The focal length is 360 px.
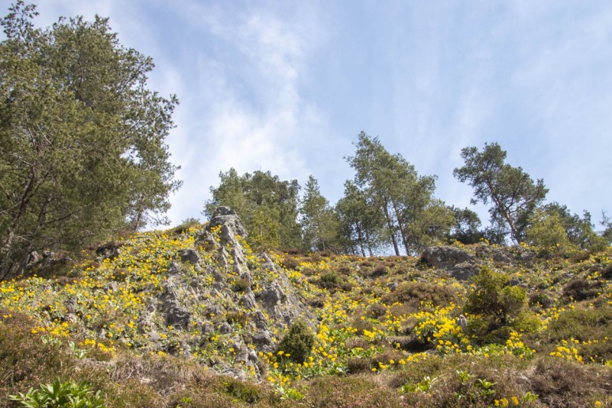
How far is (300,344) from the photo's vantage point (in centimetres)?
1089

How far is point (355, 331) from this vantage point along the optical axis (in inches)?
555

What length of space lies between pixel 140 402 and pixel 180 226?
52.6ft

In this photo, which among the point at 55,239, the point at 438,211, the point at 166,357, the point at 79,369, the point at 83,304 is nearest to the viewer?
the point at 79,369

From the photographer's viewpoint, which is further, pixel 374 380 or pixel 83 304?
pixel 83 304

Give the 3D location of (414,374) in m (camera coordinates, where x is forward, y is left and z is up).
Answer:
(7.90, -2.43, -3.82)

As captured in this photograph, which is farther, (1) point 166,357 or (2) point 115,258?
(2) point 115,258

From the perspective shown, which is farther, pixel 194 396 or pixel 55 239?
pixel 55 239

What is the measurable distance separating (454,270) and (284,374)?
17.3 meters

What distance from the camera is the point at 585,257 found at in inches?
855

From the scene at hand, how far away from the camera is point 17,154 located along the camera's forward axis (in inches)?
509

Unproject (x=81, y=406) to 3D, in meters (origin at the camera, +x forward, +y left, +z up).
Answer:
(4.62, 2.90, -2.63)

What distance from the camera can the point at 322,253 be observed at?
3105cm

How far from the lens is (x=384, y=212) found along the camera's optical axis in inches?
1481

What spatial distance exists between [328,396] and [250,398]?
1655mm

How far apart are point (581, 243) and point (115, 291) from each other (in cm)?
3608

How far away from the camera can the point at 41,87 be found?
530 inches

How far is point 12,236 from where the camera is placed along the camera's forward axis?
12963 mm

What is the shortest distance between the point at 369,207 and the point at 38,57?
1148 inches

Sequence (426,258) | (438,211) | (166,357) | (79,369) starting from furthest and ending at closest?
(438,211) > (426,258) > (166,357) > (79,369)

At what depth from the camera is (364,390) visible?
7208mm

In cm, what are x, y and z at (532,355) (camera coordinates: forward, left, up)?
(873, -562, -378)

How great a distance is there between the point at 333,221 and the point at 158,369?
32839 millimetres
